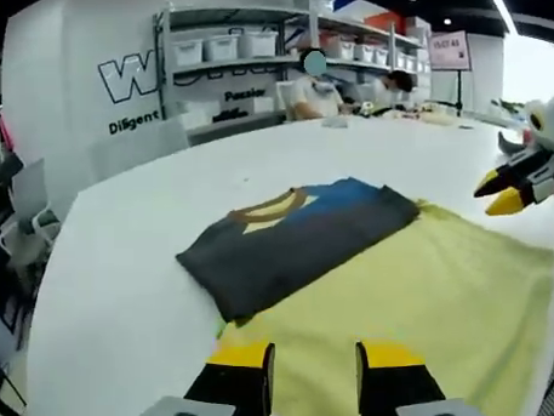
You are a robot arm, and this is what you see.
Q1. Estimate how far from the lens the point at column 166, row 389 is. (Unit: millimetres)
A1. 158 millimetres, roughly.

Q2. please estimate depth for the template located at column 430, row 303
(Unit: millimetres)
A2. The depth is 197 millimetres.

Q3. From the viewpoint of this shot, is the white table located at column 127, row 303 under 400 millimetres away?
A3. Yep.

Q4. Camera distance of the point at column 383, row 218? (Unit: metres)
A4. The depth is 0.336 metres.

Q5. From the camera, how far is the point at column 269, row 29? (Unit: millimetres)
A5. 2694 millimetres or so.

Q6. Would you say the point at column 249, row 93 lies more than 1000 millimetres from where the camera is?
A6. Yep.

